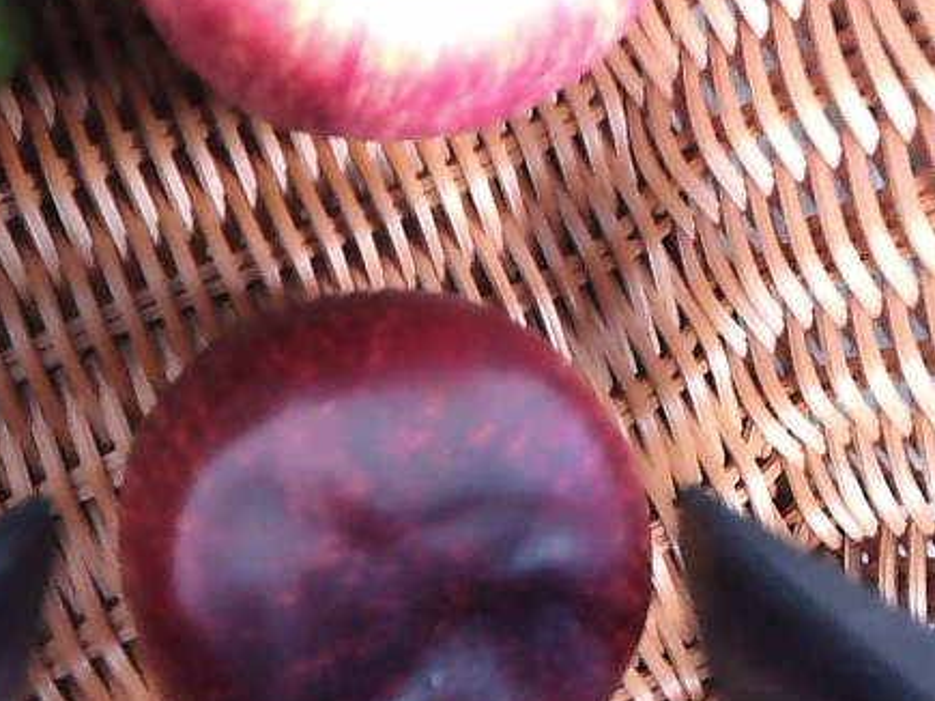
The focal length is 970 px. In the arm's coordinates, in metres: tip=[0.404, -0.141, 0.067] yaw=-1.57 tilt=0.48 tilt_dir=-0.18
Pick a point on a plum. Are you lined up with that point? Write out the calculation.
Plum: at (385, 542)
Where the gripper would land: (376, 517)
Error right in the picture ≈ -0.002 m
Error up in the picture ≈ 0.001 m
Picture right, in the arm's axes = (cos(yaw), sin(yaw)) = (cos(-1.57), sin(-1.57)) = (0.001, -1.000)
Picture up, in the arm's axes = (-sin(yaw), cos(yaw)) = (1.000, 0.001)
Move = error right × picture right + error up × picture up = -0.002 × (0.001, -1.000) + 0.001 × (1.000, 0.001) = (0.001, 0.002) m
New position = tip + move = (0.404, -0.141) + (0.001, 0.002) = (0.405, -0.139) m
Distance to move = √(0.001² + 0.002²) = 0.002 m
Lined up (within 0.02 m)? 0.002 < 0.02, so yes
